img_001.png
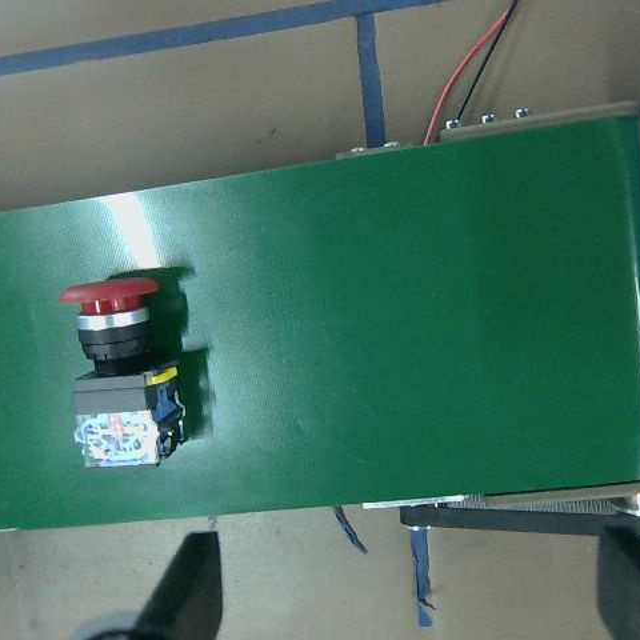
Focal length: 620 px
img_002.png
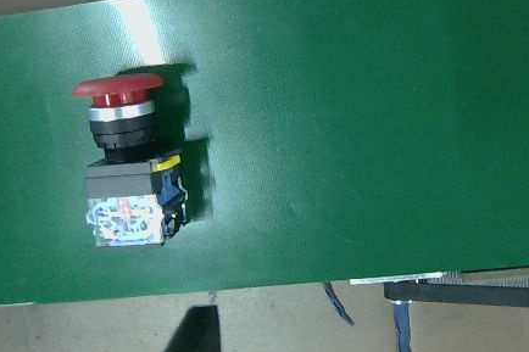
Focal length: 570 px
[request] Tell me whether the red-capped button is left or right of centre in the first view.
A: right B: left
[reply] B
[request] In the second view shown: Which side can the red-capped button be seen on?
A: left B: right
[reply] A
